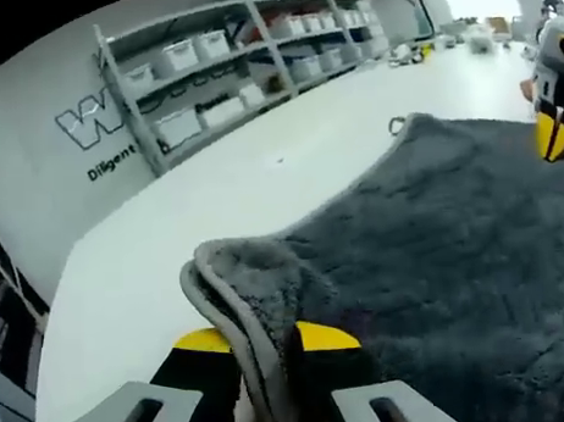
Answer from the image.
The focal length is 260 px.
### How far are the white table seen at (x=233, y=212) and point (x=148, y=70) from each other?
205.0 centimeters

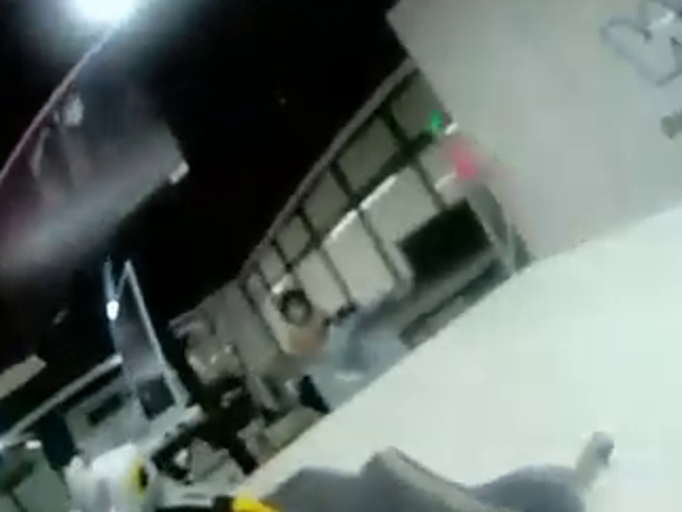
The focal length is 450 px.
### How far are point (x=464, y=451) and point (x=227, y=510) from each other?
22.5 centimeters

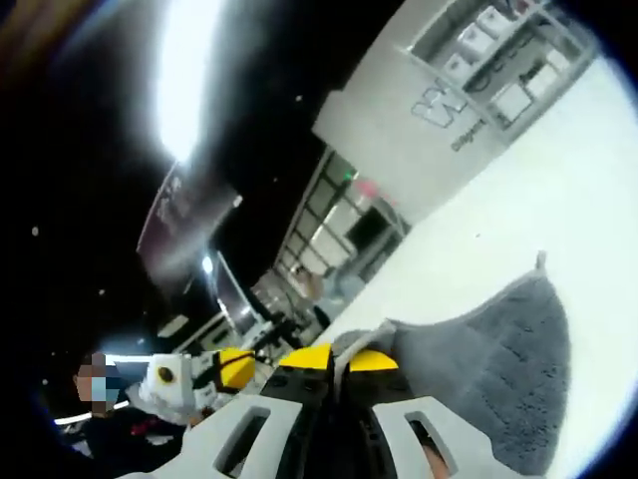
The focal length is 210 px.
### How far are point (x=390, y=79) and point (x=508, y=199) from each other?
259.1 centimeters

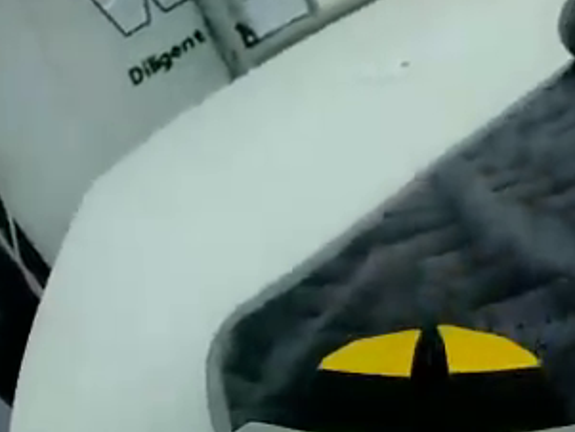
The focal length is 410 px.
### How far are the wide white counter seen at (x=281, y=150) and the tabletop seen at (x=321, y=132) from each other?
4.2 centimeters

